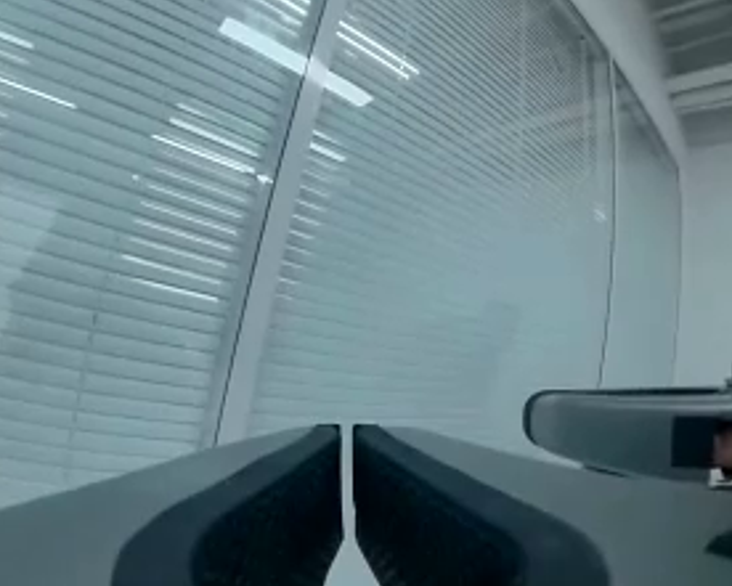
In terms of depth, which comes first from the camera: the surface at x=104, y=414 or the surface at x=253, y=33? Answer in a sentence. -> The closer one is the surface at x=104, y=414.
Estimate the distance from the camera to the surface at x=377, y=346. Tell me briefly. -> Close to 60.2 cm.
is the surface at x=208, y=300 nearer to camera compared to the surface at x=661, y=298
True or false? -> true
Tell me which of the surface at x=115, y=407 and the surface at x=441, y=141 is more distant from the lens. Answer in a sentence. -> The surface at x=441, y=141 is further.
